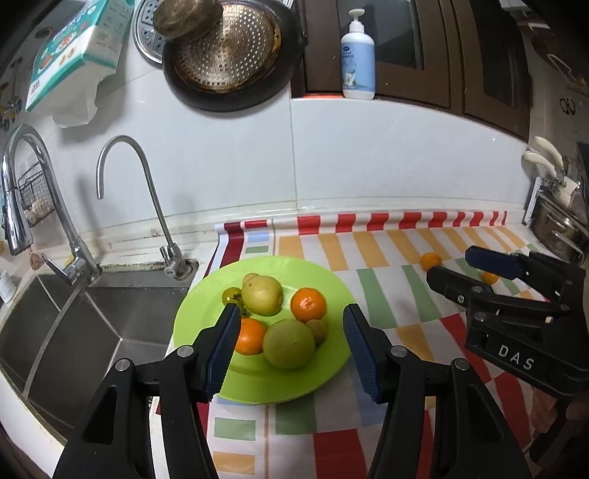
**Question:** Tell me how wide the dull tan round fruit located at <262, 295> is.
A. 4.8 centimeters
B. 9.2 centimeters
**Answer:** A.

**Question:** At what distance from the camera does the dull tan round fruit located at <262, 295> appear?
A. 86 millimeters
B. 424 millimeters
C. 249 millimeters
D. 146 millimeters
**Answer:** C.

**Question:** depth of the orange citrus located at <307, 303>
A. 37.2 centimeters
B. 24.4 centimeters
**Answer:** B.

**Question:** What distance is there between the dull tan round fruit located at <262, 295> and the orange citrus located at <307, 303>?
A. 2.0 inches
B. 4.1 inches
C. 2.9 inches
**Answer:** A.

